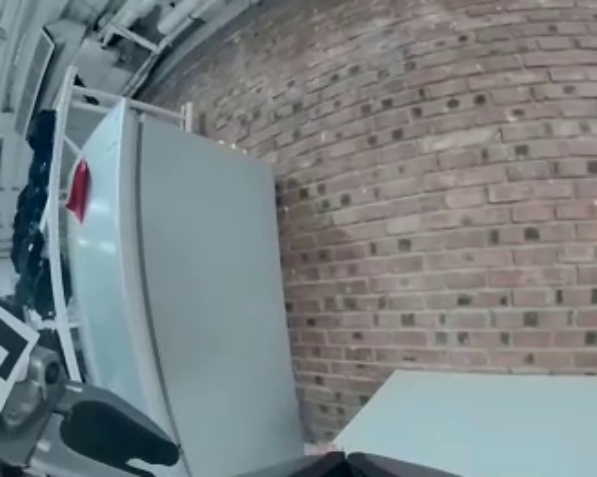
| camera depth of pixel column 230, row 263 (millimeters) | 806 |
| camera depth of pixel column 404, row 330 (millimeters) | 762 |
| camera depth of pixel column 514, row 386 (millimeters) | 490 |
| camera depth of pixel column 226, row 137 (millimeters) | 1324 |
